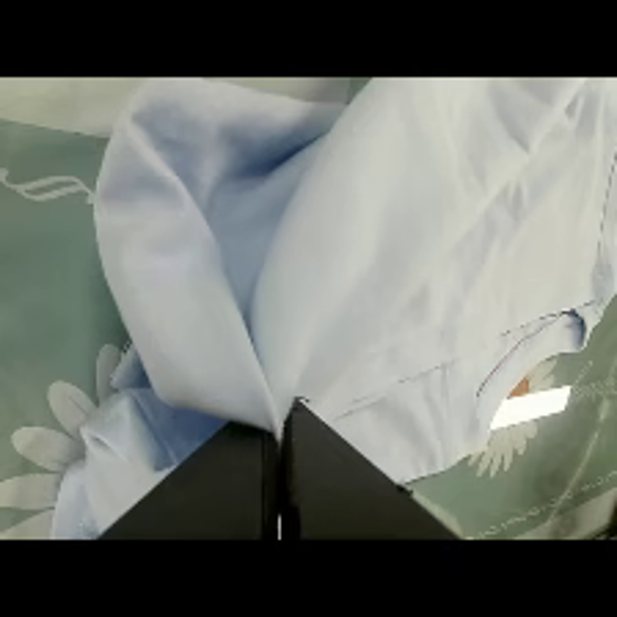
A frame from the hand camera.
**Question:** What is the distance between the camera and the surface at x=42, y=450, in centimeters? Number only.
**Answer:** 24.2

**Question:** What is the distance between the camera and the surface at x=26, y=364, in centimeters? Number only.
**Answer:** 22.9

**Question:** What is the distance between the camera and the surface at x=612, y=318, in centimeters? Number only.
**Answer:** 57.5

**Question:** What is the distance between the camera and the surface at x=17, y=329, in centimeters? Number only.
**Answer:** 22.4

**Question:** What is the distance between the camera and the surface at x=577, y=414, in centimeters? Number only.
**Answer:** 58.0

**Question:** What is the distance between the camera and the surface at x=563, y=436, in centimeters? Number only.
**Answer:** 57.1

